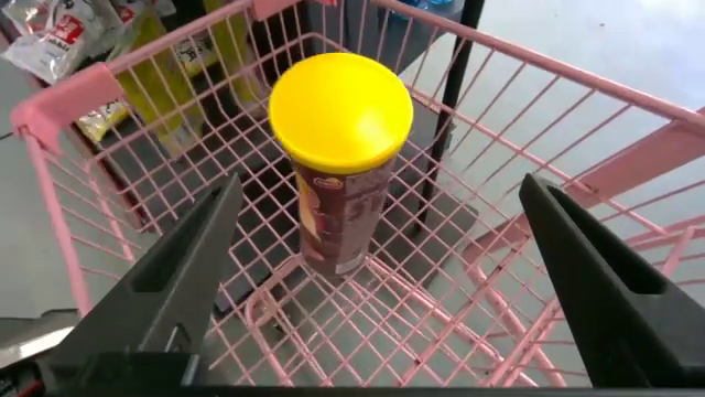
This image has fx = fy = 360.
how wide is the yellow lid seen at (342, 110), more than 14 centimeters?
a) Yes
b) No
b
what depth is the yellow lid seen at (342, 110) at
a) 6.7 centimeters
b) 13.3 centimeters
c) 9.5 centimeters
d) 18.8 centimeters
d
